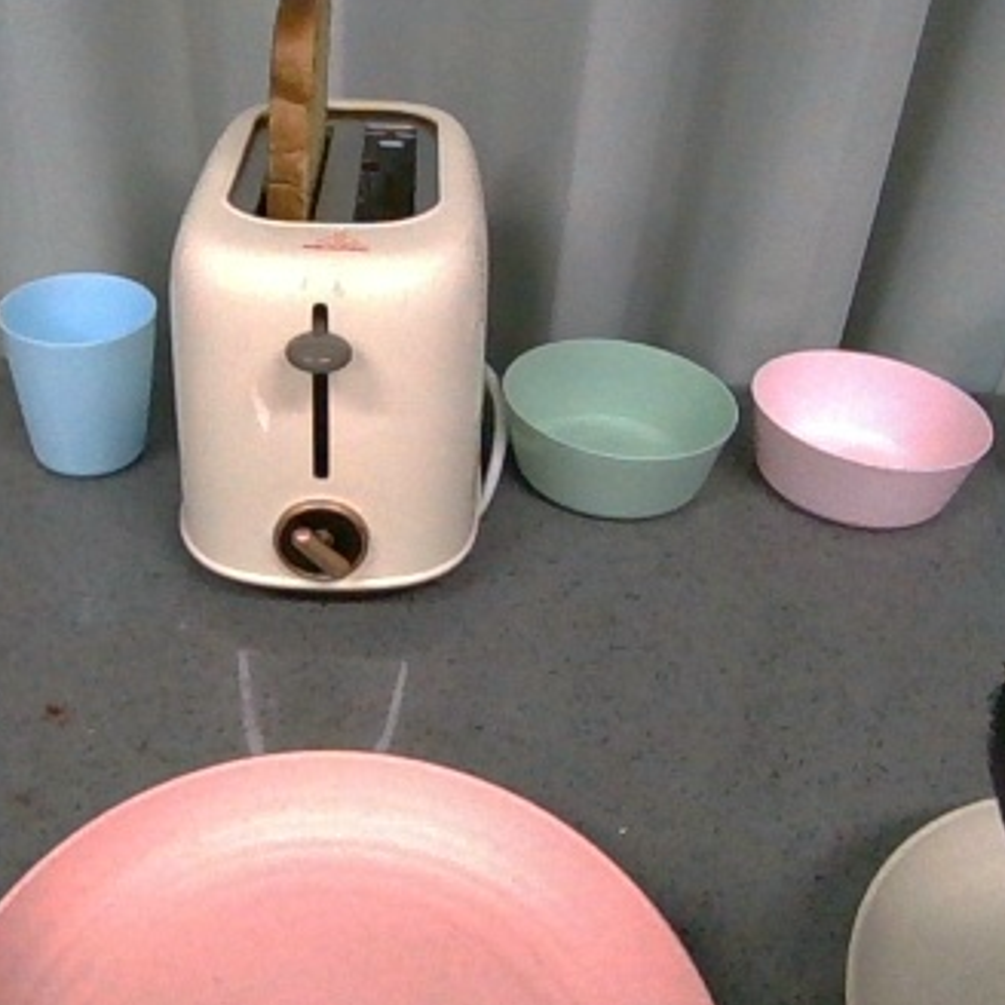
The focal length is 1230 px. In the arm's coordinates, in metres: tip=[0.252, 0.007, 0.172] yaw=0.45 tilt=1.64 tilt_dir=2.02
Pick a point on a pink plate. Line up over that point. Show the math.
Pink plate: pixel (320, 972)
Spot straight below the gripper: below the picture
Offset right in the picture ≈ -0.019 m
Offset up in the picture ≈ 0.193 m
Picture right, in the arm's axes = (cos(yaw), sin(yaw)) = (cos(0.45), sin(0.45)) = (0.900, 0.435)
Picture up, in the arm's axes = (-sin(yaw), cos(yaw)) = (-0.435, 0.900)
Move = offset right × picture right + offset up × picture up = -0.019 × (0.900, 0.435) + 0.193 × (-0.435, 0.900) = (-0.101, 0.165) m
New position = tip + move = (0.252, 0.007) + (-0.101, 0.165) = (0.151, 0.172) m
Distance to move = √((-0.101)² + 0.165²) = 0.193 m
Lined up to begin with (within 0.02 m)? 0.193 ≥ 0.02, so no
